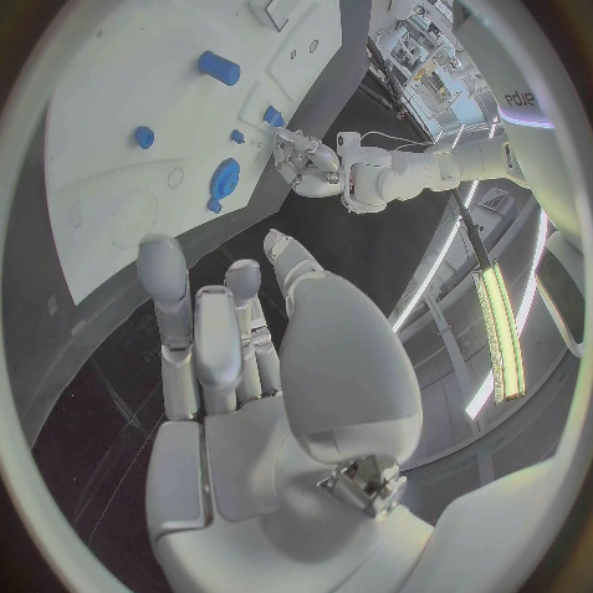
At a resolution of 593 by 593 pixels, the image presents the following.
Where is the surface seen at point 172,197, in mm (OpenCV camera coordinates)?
(-165, -106, 172)

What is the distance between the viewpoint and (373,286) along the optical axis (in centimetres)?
100.6

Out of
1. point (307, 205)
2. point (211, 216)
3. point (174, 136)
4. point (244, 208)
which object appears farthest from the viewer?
point (307, 205)

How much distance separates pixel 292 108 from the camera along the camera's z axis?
0.867 feet

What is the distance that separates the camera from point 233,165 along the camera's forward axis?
23.5cm

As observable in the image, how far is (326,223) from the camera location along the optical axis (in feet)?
2.89

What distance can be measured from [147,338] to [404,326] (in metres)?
3.22

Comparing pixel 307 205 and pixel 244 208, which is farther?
pixel 307 205

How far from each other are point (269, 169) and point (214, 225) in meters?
0.20

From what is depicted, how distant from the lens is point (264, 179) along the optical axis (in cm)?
42.1

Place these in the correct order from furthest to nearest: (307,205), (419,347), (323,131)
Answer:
(419,347) → (307,205) → (323,131)

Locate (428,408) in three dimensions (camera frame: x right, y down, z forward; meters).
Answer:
(1.799, 1.215, 1.692)

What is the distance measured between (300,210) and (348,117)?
454 millimetres

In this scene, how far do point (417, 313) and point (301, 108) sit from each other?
10.120 feet

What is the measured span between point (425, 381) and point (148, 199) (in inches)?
115.33

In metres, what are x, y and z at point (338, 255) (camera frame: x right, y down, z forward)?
(0.245, -0.190, 0.948)

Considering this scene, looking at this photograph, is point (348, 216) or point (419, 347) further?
point (419, 347)

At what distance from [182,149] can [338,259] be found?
2.964 ft

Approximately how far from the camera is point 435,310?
81.99 inches

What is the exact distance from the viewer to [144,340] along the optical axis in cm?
53.8

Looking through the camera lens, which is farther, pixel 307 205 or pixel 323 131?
pixel 307 205

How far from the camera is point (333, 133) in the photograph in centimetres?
61.0

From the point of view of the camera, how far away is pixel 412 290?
2750 millimetres
